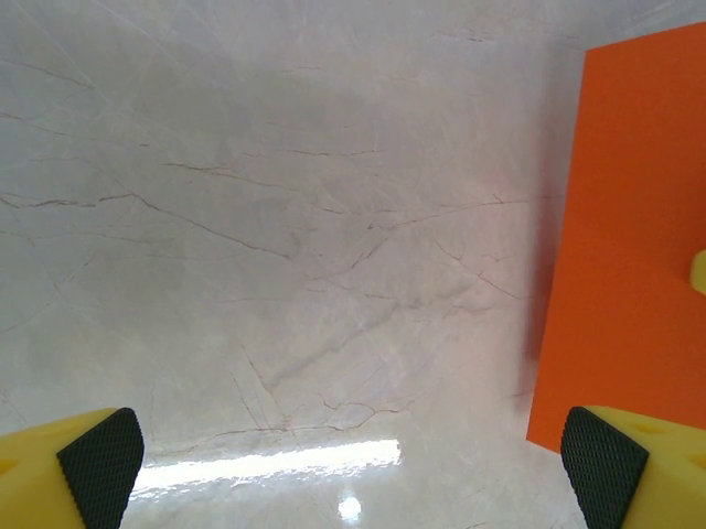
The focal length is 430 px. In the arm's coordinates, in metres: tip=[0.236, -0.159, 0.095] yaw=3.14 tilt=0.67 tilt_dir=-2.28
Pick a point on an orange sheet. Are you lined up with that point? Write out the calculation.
Orange sheet: pixel (623, 346)
Spot straight below the gripper: (252, 366)
Offset right in the image ≈ 0.149 m
Offset up in the image ≈ 0.002 m
Image right, in the arm's axes = (cos(yaw), sin(yaw)) = (cos(3.14), sin(3.14)) = (-1.000, 0.002)
Image up, in the arm's axes = (-sin(yaw), cos(yaw)) = (-0.002, -1.000)
Move = offset right * image right + offset up * image up = 0.149 * (-1.000, 0.002) + 0.002 * (-0.002, -1.000) = (-0.149, -0.002) m
Goal = tip + move = (0.236, -0.159) + (-0.149, -0.002) = (0.087, -0.161) m
Length of the move = sqrt((-0.149)^2 + (-0.002)^2) = 0.149 m
Lined up (within 0.02 m)? 0.149 >= 0.02, so no
